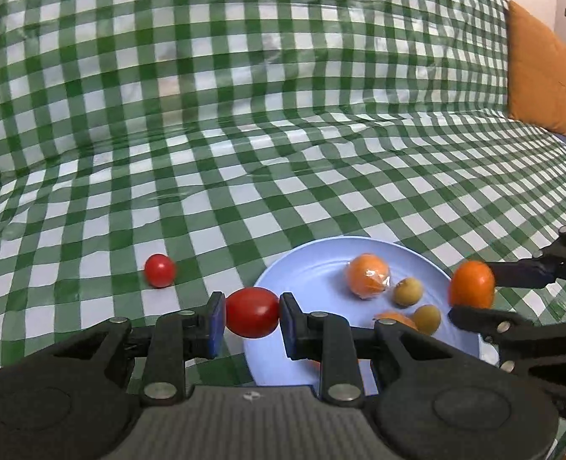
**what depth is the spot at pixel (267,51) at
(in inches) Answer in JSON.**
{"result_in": 18.9}

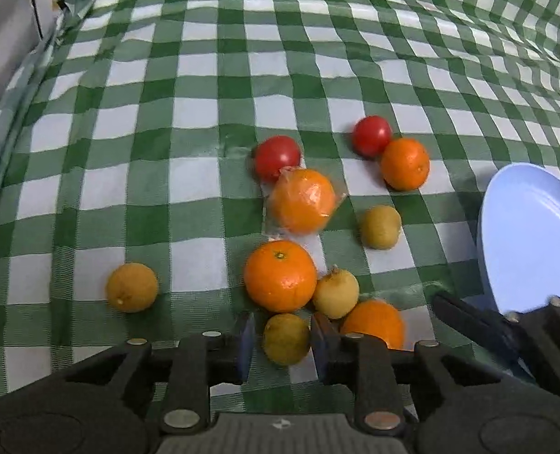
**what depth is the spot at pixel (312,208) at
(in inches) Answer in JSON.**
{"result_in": 7.4}

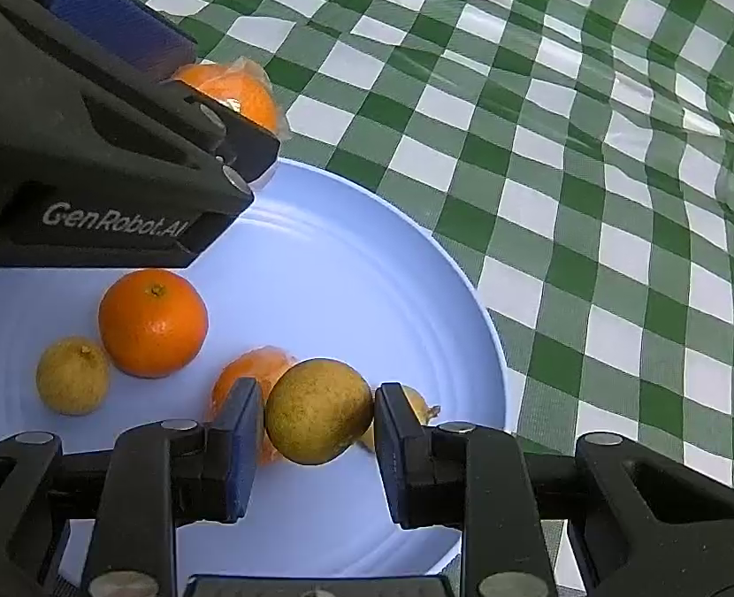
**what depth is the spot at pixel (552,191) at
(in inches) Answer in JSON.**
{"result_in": 14.3}

